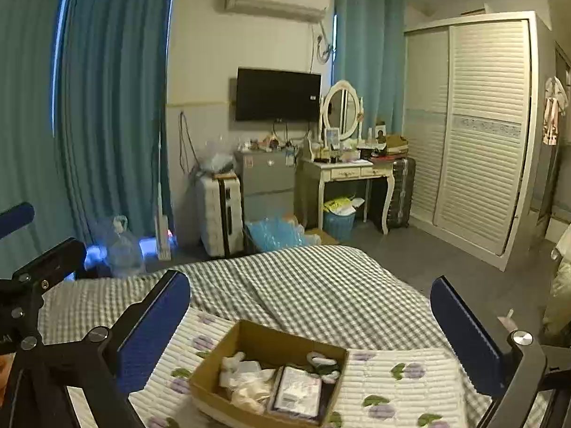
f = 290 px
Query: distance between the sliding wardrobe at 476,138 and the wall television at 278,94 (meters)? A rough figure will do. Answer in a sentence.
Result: The actual distance between the sliding wardrobe at 476,138 and the wall television at 278,94 is close to 1.7 meters.
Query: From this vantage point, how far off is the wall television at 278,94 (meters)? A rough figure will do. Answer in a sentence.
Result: Measured from the camera, the wall television at 278,94 is 2.3 meters away.
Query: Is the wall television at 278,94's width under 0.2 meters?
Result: no
